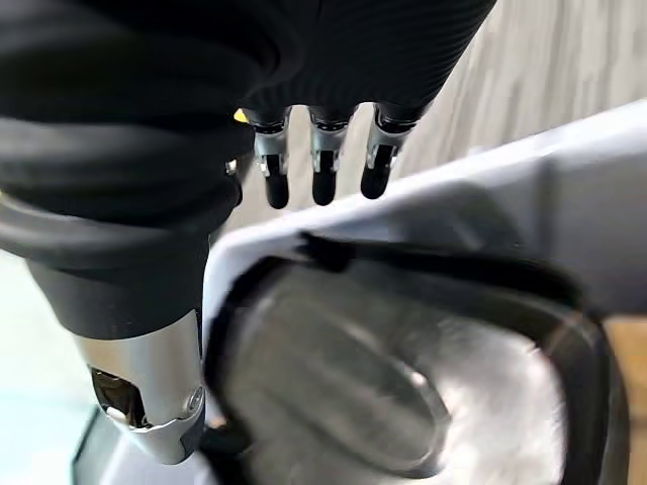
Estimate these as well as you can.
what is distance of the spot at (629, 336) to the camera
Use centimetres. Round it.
Roughly 12 cm from the viewpoint.
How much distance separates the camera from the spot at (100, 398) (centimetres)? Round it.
It's about 8 cm away.
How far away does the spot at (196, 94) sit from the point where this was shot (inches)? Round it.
2 in, roughly.
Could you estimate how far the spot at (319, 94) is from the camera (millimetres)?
82 mm, roughly.
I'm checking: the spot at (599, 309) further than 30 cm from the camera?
No
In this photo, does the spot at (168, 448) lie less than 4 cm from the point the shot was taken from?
No
